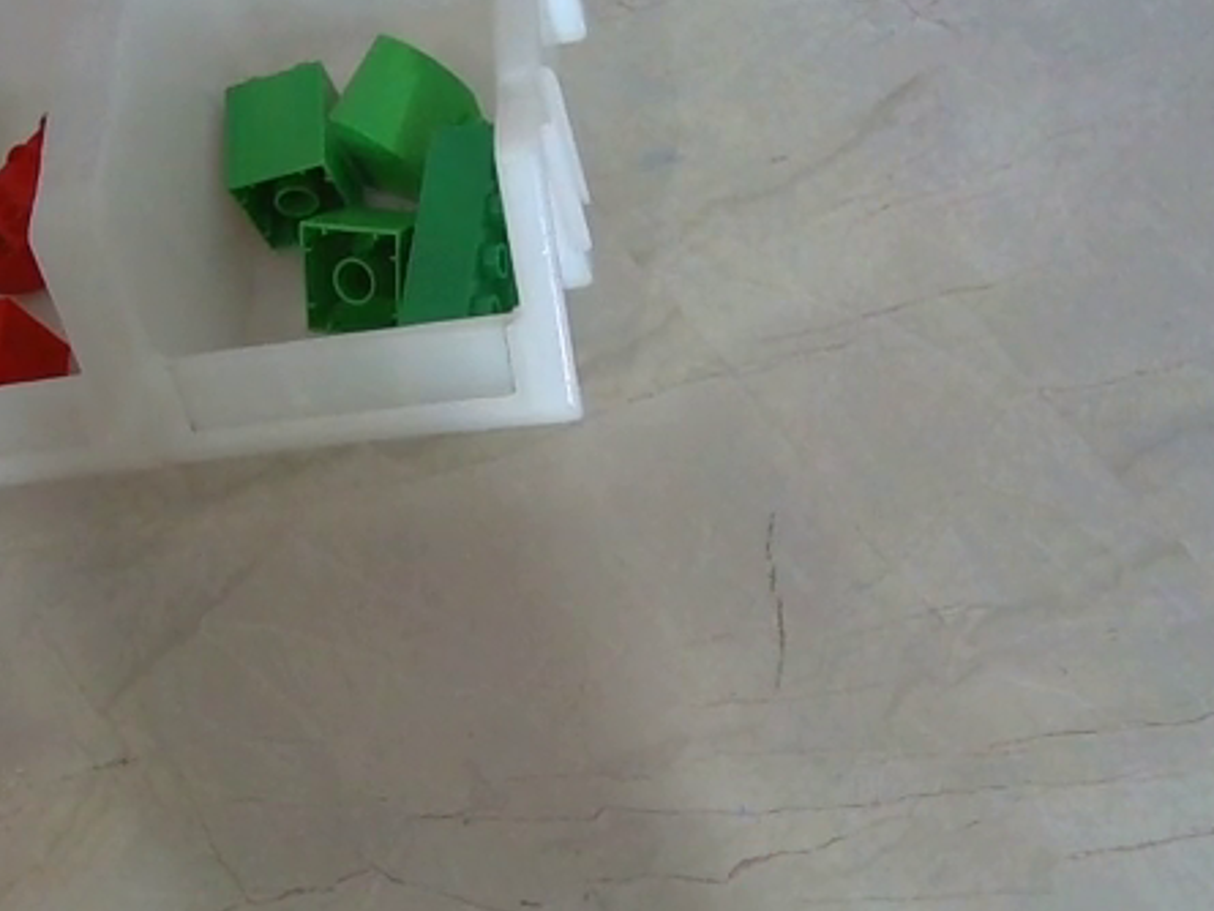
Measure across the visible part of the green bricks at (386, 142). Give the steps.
Real size ≈ 4.3 cm
Endpoints: (356, 184), (444, 66)
Size in pixels = √((444 - 356)² + (184 - 66)²) = 147 px
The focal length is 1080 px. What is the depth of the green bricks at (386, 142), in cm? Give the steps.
Distance from the camera = focal length × real size / size in pixels = 1080 × 4.3 / 147 = 31.6 cm
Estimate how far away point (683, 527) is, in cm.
28.1
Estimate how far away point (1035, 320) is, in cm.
27.3
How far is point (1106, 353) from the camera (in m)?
0.265
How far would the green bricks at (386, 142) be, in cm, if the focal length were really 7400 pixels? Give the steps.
Distance from the camera = focal length × real size / size in pixels = 7400 × 4.3 / 147 = 216.5 cm
